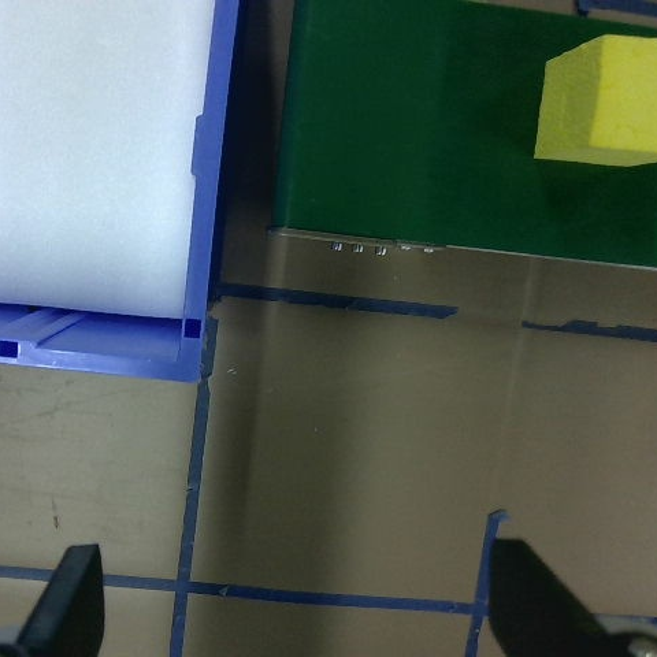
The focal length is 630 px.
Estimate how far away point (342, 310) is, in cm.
47.4
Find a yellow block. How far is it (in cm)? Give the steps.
Location: (608, 112)
Edges: (605, 36), (605, 163)
Span in the image = 163 - 36 = 127 px
Actual span ≈ 7.1 cm
Distance from the camera = focal length × actual span / span in the image = 630 × 7.1 / 127 = 35.2 cm
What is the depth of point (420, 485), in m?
0.49
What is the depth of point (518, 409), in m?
0.49
